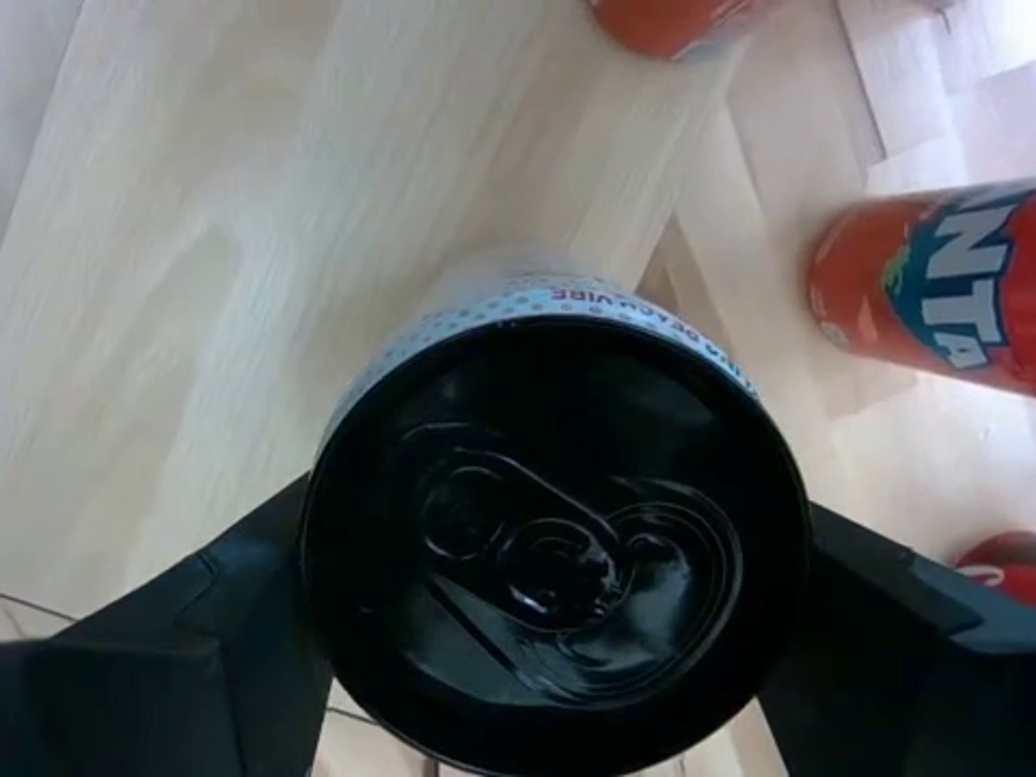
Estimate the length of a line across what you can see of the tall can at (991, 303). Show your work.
True size: about 6.0 cm
Edges: (991, 184), (991, 385)
Size in pixels = 385 - 184 = 201 px
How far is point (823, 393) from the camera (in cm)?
30.0
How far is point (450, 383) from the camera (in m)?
0.075
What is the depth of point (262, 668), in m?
0.068
